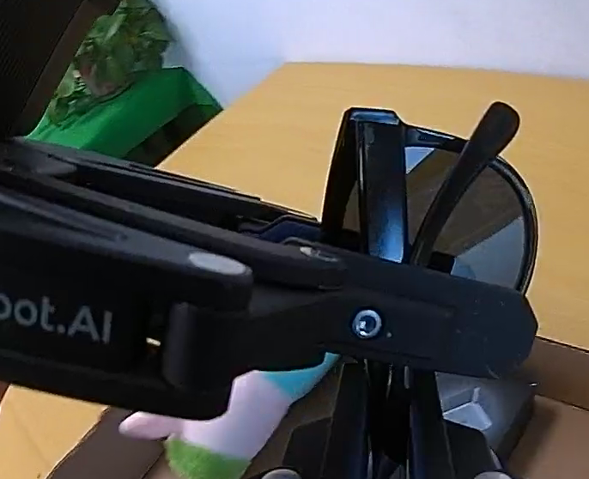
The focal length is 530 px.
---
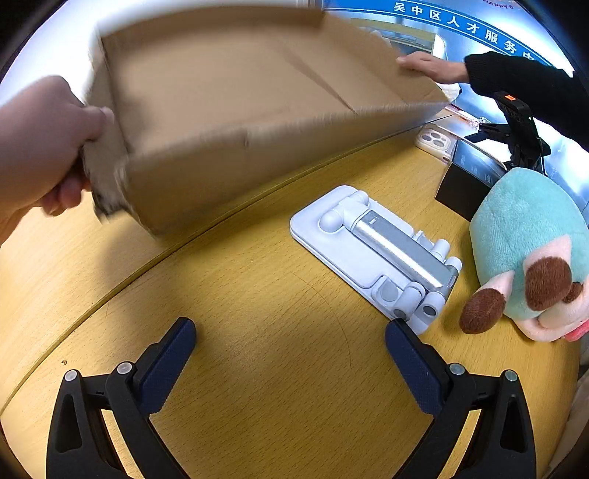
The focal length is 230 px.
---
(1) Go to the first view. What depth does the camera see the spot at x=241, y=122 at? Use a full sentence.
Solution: The camera sees the spot at x=241, y=122 at a depth of 937 millimetres.
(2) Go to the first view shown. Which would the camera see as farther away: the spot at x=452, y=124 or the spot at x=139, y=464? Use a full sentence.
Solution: Between the spot at x=452, y=124 and the spot at x=139, y=464, the more distant from the lens is the spot at x=452, y=124.
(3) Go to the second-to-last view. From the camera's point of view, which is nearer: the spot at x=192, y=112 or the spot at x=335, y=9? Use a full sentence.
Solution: Looking at the spot at x=192, y=112 and the spot at x=335, y=9, what sits nearer the lens is the spot at x=335, y=9.
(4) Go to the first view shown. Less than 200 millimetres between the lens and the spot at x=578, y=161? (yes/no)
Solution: No
